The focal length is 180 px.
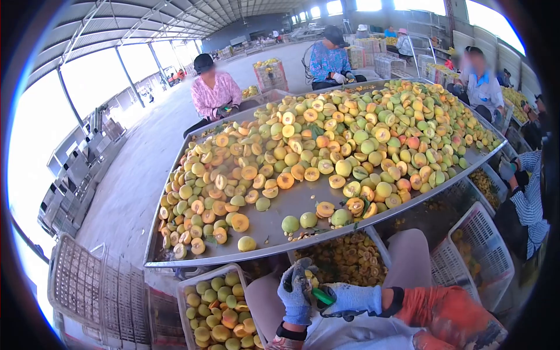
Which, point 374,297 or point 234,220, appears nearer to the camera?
point 374,297

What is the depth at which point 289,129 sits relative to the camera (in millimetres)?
809

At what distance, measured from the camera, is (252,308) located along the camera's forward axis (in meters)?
0.430

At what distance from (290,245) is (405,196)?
43.3cm

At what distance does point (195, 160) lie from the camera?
2.535 feet

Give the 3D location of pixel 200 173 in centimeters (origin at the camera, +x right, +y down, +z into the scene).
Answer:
(-37.5, -3.0, 76.6)

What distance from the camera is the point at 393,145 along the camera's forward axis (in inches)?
26.04

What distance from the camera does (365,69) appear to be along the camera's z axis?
177.3cm

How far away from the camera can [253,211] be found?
0.693m

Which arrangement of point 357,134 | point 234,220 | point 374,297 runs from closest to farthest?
point 374,297, point 234,220, point 357,134

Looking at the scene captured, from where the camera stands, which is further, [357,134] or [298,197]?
[357,134]

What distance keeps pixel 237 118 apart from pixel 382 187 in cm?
115.8

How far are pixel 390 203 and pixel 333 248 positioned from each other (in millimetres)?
311

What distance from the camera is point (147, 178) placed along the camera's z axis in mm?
1990

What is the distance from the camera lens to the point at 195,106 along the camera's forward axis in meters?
1.360

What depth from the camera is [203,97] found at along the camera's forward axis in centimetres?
135.5

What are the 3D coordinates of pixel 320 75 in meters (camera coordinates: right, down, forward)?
(0.368, -0.993, 1.467)

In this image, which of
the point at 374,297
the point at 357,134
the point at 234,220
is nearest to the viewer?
the point at 374,297

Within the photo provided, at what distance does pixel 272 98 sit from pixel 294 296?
1956 millimetres

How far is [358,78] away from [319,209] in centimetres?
154.9

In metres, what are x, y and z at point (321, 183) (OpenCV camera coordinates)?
(0.154, 0.017, 0.696)

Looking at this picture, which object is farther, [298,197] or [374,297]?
[298,197]

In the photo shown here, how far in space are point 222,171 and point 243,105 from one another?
0.823 m
